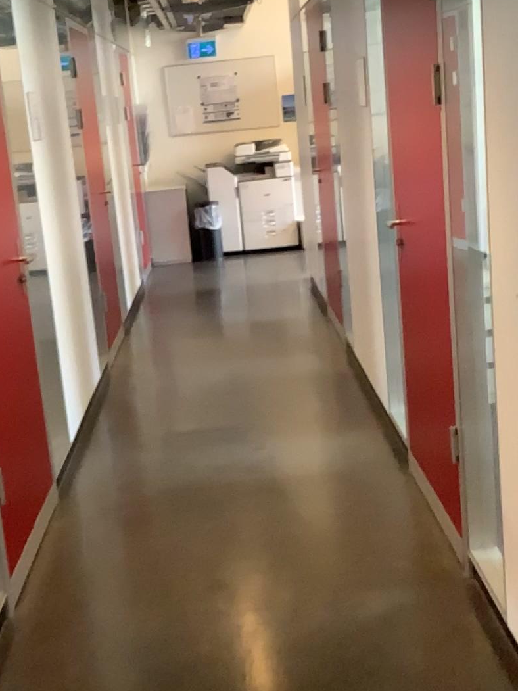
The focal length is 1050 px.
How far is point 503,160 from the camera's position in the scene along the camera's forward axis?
2.50 meters

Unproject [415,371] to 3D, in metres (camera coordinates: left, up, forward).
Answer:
(-0.55, -0.09, 3.72)

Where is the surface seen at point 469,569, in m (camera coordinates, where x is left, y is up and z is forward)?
(-0.67, -0.71, 3.39)

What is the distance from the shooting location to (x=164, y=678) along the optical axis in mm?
2999

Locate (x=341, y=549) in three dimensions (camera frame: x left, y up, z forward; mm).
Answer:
(-289, -717, 3738)

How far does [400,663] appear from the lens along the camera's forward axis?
9.71ft

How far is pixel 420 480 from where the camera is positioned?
410 centimetres

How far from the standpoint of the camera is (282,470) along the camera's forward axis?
15.0 feet

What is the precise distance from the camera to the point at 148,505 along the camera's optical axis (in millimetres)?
4299

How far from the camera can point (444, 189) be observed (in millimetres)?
3247

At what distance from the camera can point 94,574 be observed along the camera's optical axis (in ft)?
12.2

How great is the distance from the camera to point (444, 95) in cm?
315
